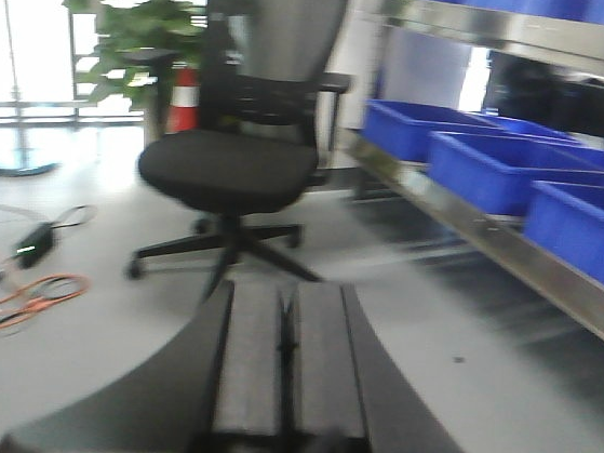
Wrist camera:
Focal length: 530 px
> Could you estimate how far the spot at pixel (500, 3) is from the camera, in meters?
About 1.463 meters.
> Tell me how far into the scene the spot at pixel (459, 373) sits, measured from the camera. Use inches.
About 57.9 inches.
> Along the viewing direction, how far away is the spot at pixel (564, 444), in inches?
About 51.6 inches.
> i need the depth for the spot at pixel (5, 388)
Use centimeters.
About 125.1 centimeters.
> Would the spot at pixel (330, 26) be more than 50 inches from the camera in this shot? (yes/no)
Yes.
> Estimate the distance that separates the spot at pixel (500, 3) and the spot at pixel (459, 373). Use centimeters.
About 100.3 centimeters.
